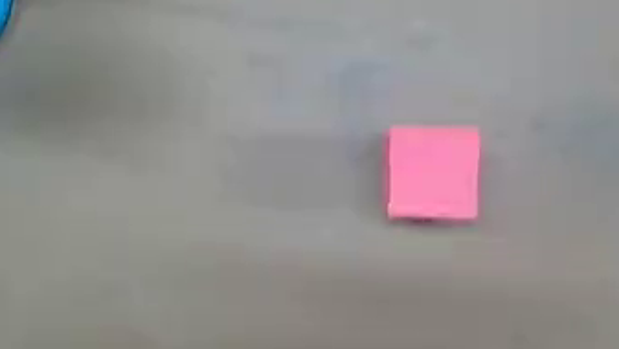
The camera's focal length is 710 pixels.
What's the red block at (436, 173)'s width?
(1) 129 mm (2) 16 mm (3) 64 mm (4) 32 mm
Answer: 3
